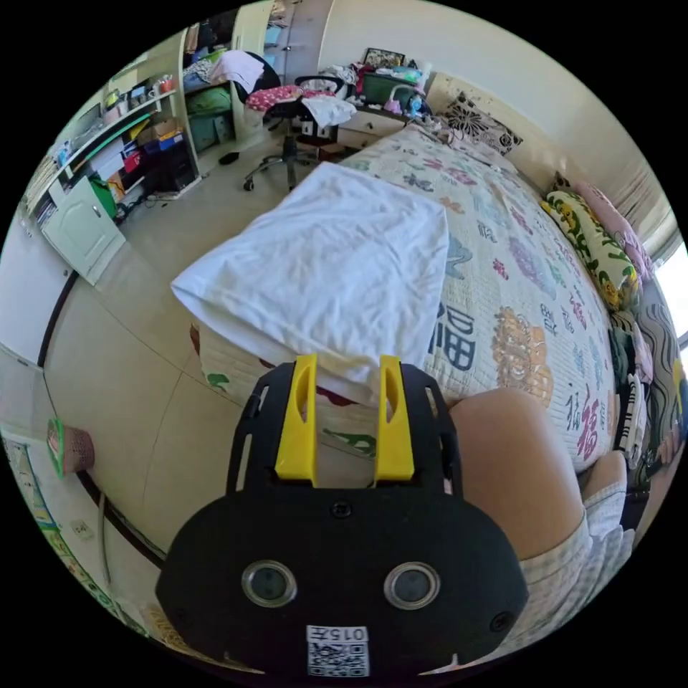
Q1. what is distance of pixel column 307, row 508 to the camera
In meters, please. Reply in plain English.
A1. That's 0.046 m.

